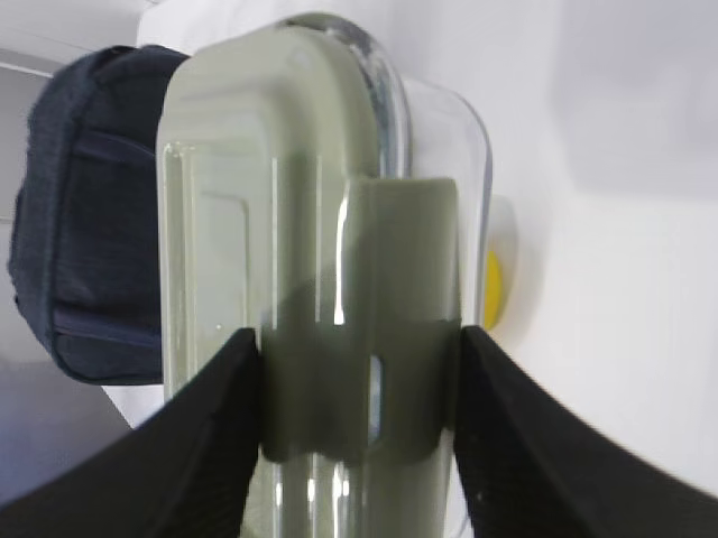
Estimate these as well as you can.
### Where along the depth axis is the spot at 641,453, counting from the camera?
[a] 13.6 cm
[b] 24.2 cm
b

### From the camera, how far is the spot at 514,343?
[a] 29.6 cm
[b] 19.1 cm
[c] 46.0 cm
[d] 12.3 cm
a

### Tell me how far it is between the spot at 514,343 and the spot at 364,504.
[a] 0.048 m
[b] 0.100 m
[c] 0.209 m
c

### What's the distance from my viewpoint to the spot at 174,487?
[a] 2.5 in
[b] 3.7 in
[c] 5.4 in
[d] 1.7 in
a

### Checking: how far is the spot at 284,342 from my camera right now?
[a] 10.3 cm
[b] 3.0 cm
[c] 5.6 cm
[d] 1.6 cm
a

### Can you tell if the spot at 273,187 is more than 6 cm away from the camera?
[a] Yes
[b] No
a

